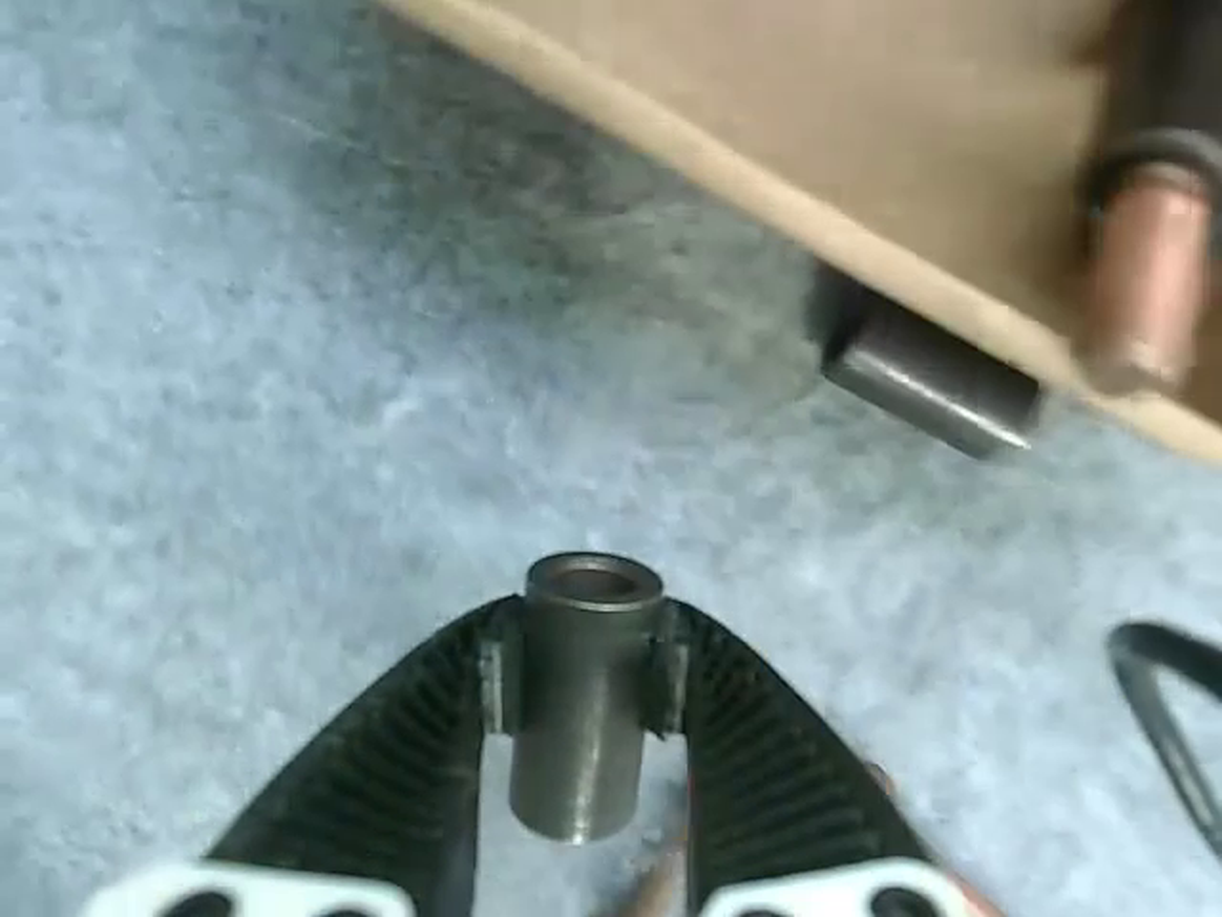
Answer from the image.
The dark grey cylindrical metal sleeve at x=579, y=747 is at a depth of 4 inches.
